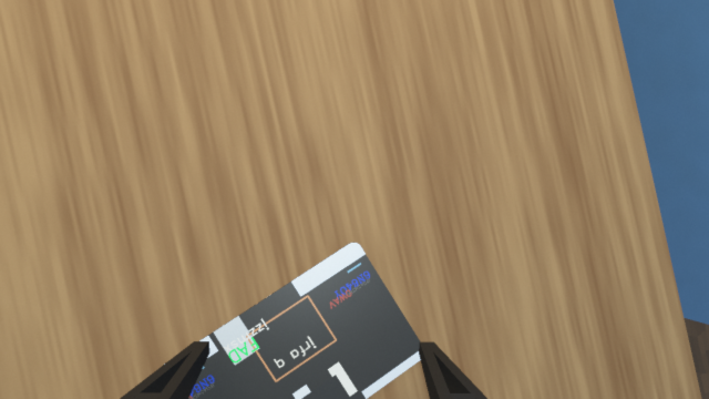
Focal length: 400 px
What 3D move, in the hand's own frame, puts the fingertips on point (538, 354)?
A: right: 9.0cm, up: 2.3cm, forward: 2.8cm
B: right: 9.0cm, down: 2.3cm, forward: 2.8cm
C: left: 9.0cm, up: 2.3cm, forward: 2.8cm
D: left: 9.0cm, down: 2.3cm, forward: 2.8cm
B

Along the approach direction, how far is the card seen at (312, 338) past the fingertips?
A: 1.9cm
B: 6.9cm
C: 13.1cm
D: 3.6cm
A

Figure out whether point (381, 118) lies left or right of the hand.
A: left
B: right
B

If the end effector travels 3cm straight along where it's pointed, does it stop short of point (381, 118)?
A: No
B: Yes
B

